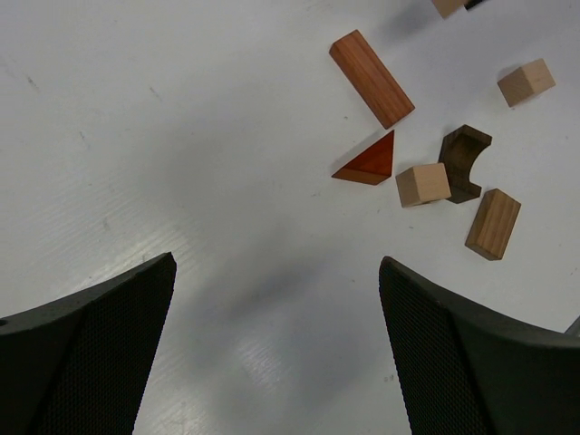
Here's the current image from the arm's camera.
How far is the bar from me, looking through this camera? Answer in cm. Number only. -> 31.1
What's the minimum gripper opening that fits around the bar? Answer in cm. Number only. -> 3.2
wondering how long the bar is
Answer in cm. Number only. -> 8.9
